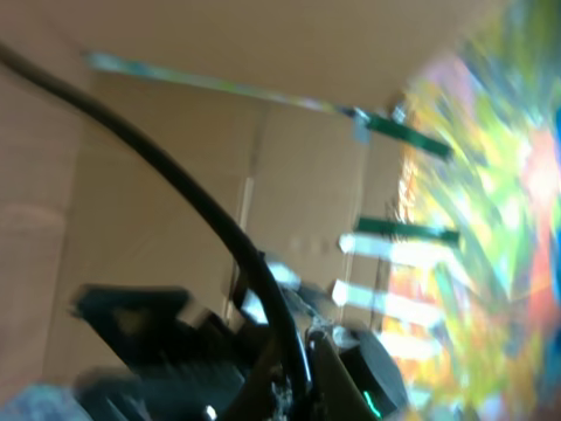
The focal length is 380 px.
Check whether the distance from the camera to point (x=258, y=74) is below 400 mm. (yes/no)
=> no
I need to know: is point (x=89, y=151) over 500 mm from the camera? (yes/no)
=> yes
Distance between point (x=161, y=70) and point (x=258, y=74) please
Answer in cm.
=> approx 26.1 cm
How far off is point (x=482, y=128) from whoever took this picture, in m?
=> I'd estimate 1.062 m.
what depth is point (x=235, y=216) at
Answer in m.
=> 1.014 m from the camera.
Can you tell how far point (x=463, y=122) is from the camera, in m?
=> Roughly 1.058 m from the viewpoint.
